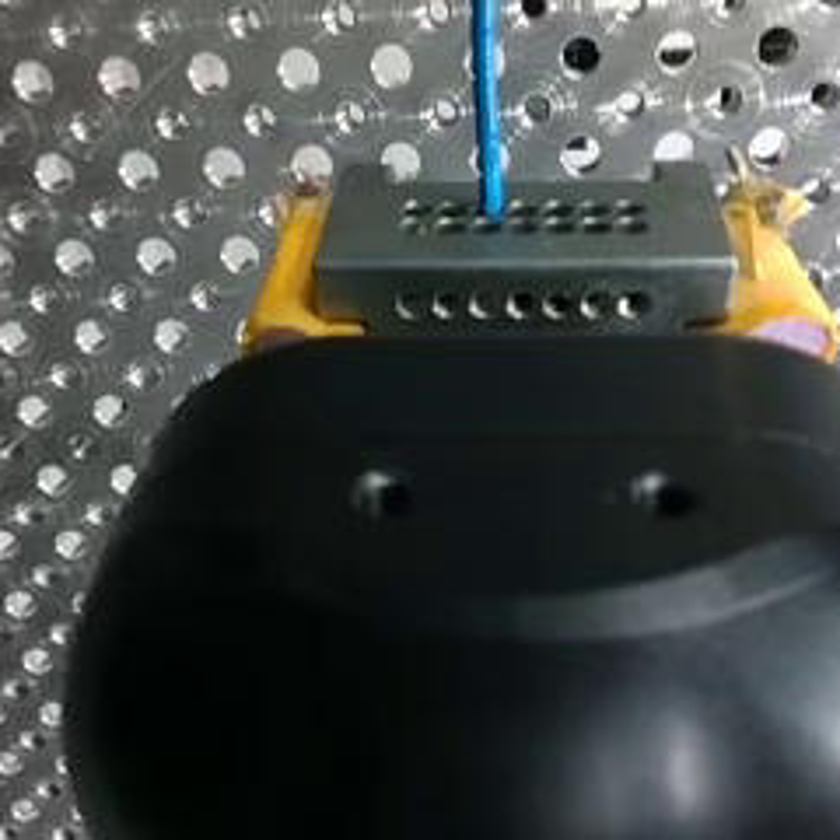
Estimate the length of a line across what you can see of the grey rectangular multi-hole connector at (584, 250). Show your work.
True size ≈ 4.6 cm
Endpoints: (320, 250), (733, 250)
Size in pixels = 733 - 320 = 413 px
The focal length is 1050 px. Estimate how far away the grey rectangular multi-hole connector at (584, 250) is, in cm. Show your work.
Depth = focal length × true size / size in pixels = 1050 × 4.6 / 413 = 11.7 cm
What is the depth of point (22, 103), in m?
0.236
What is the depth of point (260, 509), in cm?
7.7
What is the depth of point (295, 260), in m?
0.130
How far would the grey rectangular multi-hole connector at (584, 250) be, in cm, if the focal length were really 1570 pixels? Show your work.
Depth = focal length × true size / size in pixels = 1570 × 4.6 / 413 = 17.5 cm
